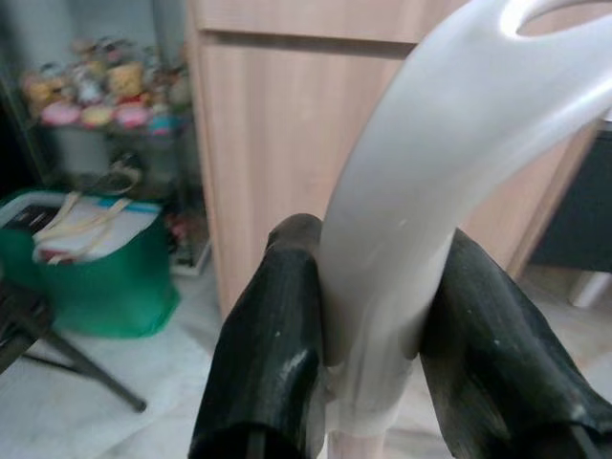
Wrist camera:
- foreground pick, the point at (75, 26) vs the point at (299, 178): The point at (299, 178)
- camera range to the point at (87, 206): 36.6 in
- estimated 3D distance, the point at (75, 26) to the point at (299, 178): 32.5 in
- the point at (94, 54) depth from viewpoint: 37.2 in
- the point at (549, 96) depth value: 2.5 in
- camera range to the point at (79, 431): 30.5 in
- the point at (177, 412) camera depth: 31.6 in
